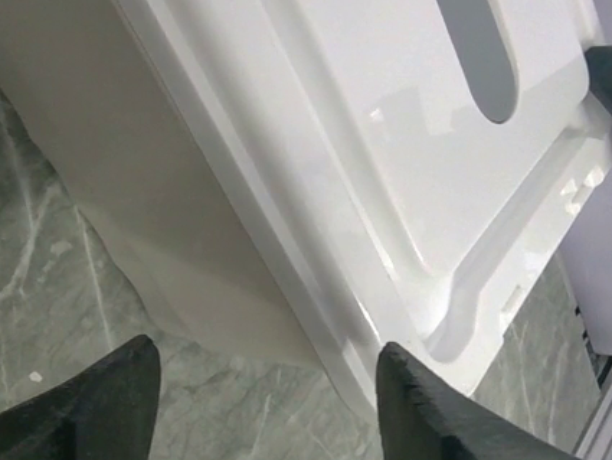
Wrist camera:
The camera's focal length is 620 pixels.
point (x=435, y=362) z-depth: 17.3 cm.
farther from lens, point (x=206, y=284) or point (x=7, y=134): Point (x=7, y=134).
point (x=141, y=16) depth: 13.4 cm.
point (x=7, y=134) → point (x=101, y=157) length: 6.2 cm.
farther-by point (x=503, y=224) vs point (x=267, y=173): 6.7 cm.
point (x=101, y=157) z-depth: 21.6 cm.
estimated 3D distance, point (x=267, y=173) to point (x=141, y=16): 4.2 cm.
